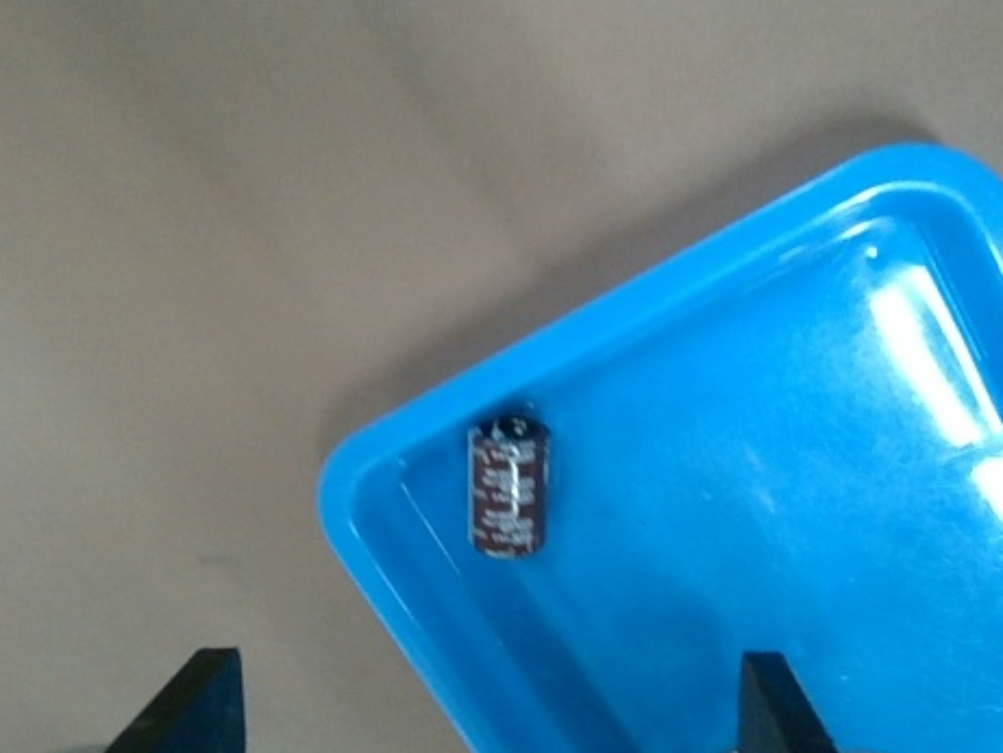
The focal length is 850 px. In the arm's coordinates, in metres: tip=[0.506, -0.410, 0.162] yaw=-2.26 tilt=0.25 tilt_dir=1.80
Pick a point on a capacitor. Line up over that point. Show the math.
Capacitor: pixel (505, 479)
Spot straight below the gripper: (582, 420)
Gap right in the image ≈ -0.025 m
Gap up in the image ≈ -0.014 m
Image right, in the arm's axes = (cos(yaw), sin(yaw)) = (cos(-2.26), sin(-2.26)) = (-0.636, -0.772)
Image up, in the arm's axes = (-sin(yaw), cos(yaw)) = (0.772, -0.636)
Move = gap right · image right + gap up · image up = -0.025 · (-0.636, -0.772) + (-0.014) · (0.772, -0.636) = (0.005, 0.028) m
Goal = tip + move = (0.506, -0.410) + (0.005, 0.028) = (0.511, -0.382) m
Length of the move = √(0.005² + 0.028²) = 0.028 m
Lined up before moving (within 0.02 m)? 0.028 ≥ 0.02, so no
